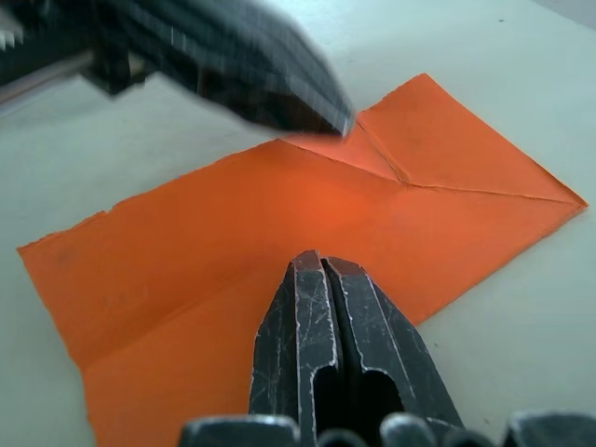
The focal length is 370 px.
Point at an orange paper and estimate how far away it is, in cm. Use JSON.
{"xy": [155, 289], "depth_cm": 10.2}
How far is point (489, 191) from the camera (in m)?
0.13
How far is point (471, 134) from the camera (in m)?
0.14
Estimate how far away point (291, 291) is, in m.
0.07
